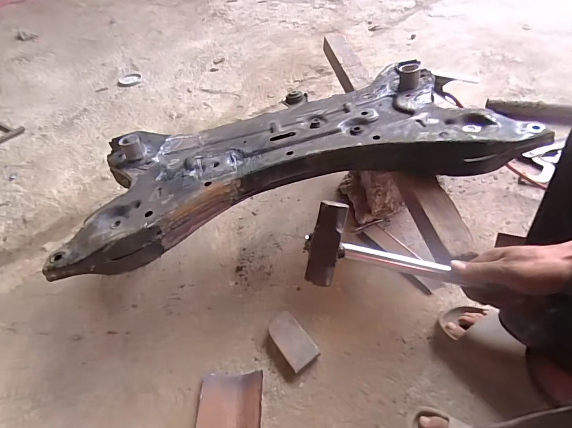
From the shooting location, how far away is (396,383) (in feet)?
1.954

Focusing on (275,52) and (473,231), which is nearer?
(473,231)

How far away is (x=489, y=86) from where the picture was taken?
4.100 feet

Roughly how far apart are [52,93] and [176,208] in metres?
1.084

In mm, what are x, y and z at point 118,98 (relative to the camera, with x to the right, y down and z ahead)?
(-626, -431, 1302)

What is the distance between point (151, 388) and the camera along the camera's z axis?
0.628 meters

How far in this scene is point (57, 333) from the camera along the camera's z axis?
28.67 inches

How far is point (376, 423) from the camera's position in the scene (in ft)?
1.821

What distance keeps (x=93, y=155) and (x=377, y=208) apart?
878mm

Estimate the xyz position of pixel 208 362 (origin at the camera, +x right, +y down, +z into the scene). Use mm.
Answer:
(-143, 274, 644)

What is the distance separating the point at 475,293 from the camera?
1.372 ft

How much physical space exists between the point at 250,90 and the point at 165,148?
0.704 m

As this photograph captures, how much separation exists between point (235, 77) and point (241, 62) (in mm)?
139

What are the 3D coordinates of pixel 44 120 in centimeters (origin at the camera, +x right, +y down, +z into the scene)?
(-82.2, -31.9, 118.7)

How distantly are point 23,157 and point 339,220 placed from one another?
1.083m

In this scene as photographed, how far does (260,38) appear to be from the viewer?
171.5 cm

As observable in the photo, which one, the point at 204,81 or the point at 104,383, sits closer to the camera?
the point at 104,383

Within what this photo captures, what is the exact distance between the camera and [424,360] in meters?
0.617

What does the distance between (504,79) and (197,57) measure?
1.254m

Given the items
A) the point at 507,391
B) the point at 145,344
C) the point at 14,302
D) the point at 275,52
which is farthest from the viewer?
the point at 275,52

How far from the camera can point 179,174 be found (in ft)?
2.209

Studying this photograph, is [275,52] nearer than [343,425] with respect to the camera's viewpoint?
No

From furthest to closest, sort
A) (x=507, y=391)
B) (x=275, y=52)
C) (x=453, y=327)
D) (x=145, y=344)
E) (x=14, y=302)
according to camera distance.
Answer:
1. (x=275, y=52)
2. (x=14, y=302)
3. (x=145, y=344)
4. (x=453, y=327)
5. (x=507, y=391)
